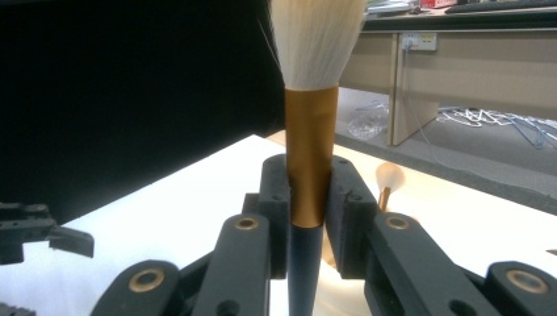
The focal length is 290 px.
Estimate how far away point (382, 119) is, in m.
2.190
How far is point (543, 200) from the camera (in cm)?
127.0
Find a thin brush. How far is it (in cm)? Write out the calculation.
Pixel: (386, 181)
Opposite edges: (377, 186), (401, 186)
Span in pixels = 401 - 377 = 24 px
Physical span ≈ 2.1 cm
Depth = focal length · physical span / span in pixels = 290 · 2.1 / 24 = 25.4 cm
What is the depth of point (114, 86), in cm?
88.5
